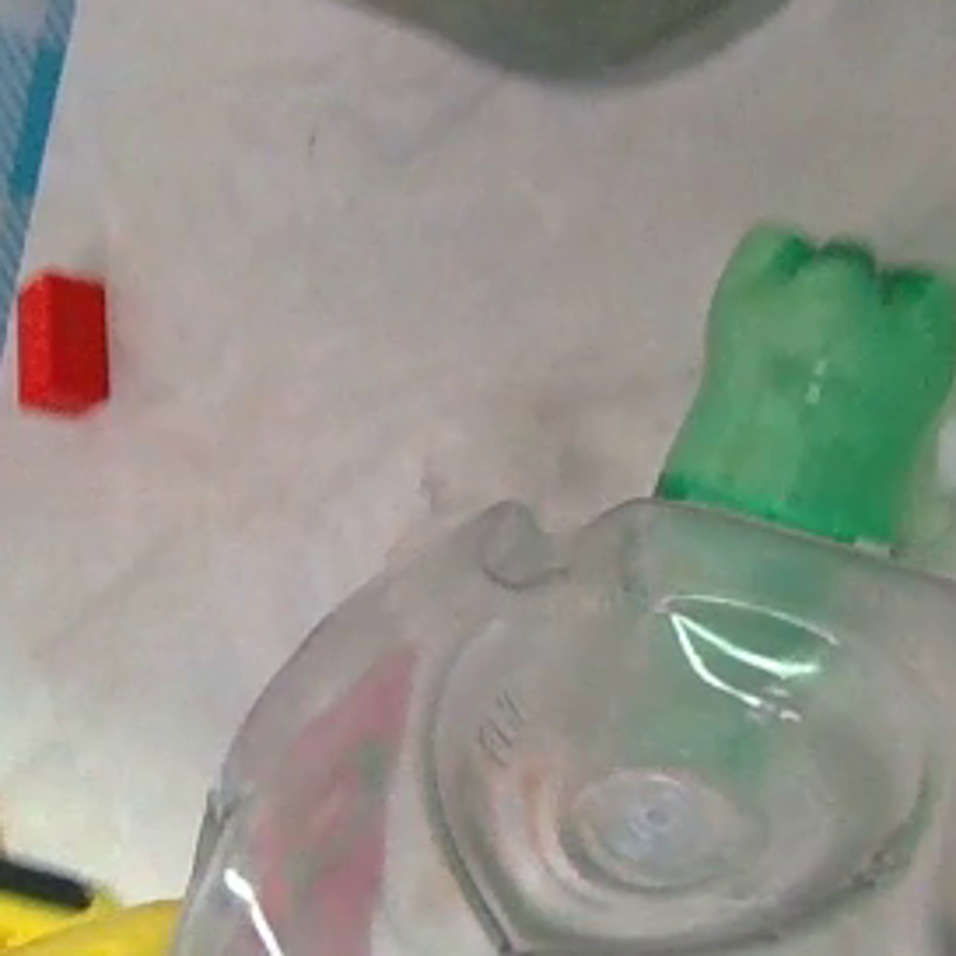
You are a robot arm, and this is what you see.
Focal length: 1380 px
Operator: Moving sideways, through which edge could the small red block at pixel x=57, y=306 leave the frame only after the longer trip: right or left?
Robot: right
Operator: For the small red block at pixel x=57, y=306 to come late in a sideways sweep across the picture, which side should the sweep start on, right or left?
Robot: right
